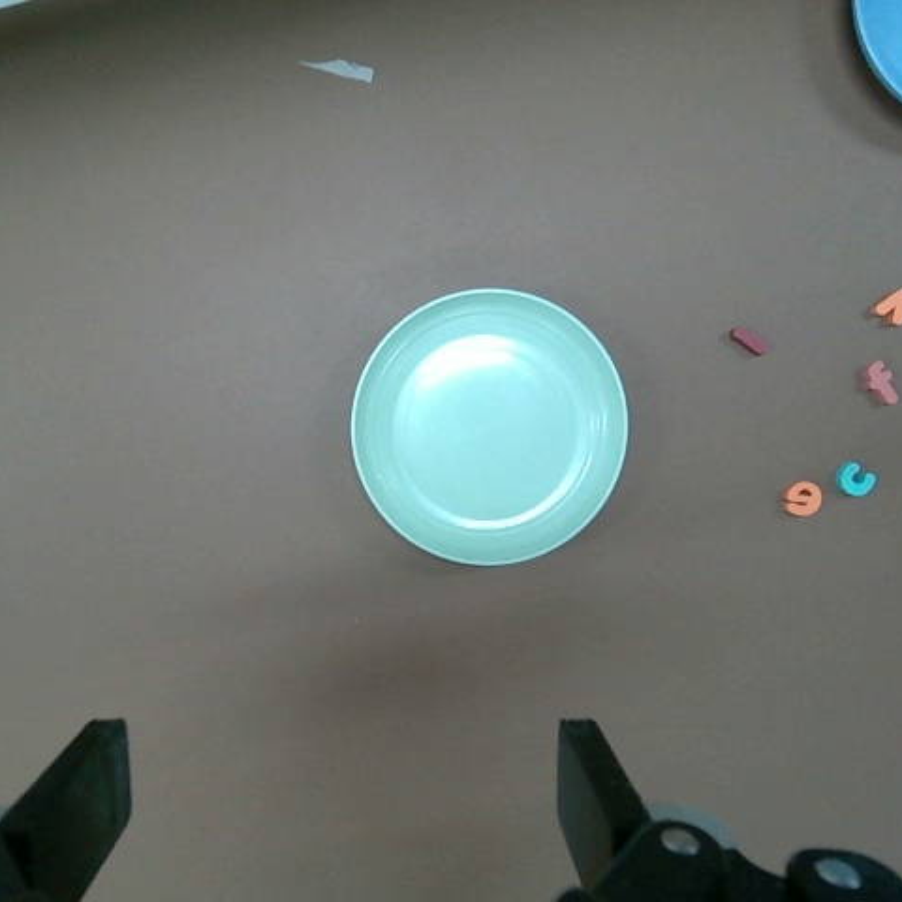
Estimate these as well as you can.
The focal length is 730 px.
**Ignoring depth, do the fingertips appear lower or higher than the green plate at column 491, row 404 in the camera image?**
Lower.

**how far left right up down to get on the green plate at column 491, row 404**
Right: 8.3 cm / up: 6.9 cm.

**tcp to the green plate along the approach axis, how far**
38.0 cm.

